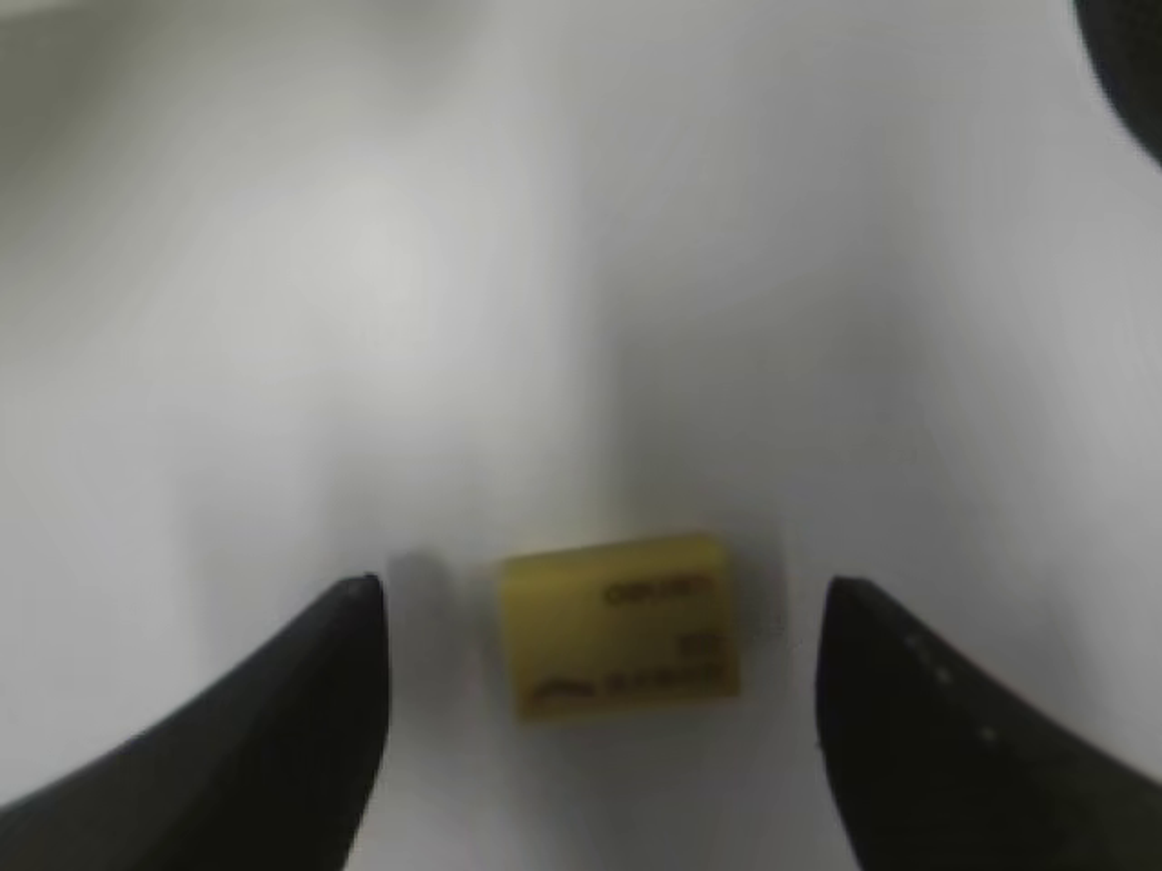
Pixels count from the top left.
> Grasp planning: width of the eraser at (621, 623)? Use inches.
Maybe 0.9 inches.
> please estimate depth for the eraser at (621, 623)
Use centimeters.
Looks like 12.3 centimeters.
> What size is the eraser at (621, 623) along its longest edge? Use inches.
Probably 1.3 inches.
